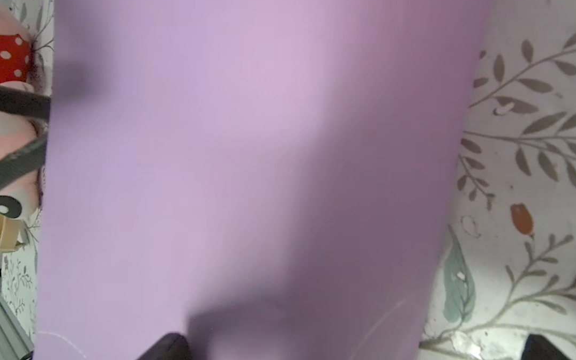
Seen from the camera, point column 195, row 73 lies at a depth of 0.084 m.
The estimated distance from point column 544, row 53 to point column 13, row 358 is 0.669 m.
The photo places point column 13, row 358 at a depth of 0.554 m.
